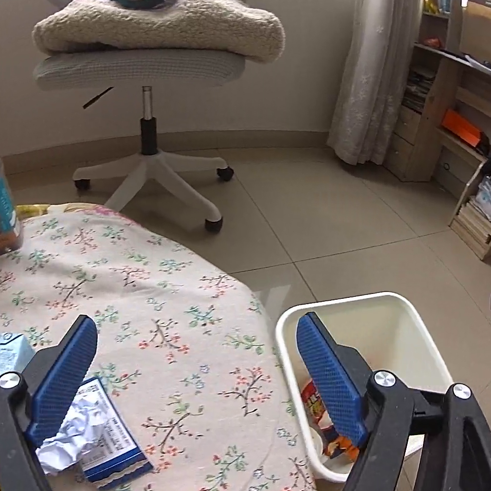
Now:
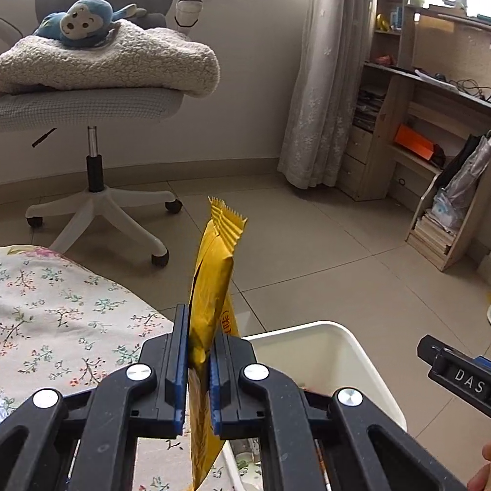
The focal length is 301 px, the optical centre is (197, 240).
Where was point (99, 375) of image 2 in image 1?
[171, 338]
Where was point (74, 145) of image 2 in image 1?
[123, 109]
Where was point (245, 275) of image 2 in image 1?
[297, 245]
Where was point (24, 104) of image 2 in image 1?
[81, 62]
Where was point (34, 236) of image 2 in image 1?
[82, 198]
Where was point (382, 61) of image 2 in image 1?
[431, 43]
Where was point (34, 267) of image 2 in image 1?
[94, 225]
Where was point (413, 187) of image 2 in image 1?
[457, 173]
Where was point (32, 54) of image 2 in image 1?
[89, 13]
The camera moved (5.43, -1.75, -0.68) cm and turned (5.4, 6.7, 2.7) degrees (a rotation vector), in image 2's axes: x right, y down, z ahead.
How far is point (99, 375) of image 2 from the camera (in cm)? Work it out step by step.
Match in image 1: (171, 338)
Lens distortion: too large to triangulate
Depth: about 31.1 cm
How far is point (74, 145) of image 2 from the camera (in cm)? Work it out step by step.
Match in image 1: (123, 109)
Lens distortion: too large to triangulate
Depth: about 116.1 cm
